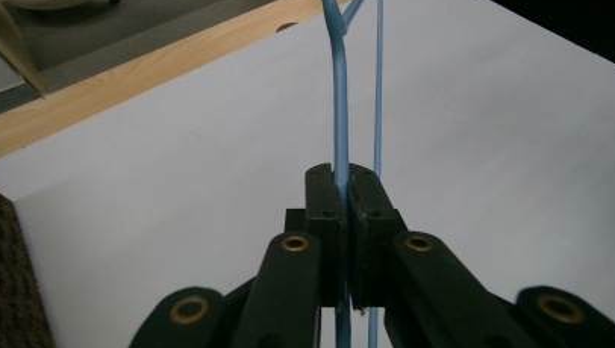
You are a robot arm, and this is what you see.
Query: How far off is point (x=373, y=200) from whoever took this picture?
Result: about 8.1cm
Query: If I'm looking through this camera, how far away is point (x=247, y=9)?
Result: about 150.2cm
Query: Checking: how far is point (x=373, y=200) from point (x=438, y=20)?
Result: about 44.3cm
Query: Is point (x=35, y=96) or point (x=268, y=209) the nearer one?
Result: point (x=268, y=209)
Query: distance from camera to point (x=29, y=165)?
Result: about 32.1cm
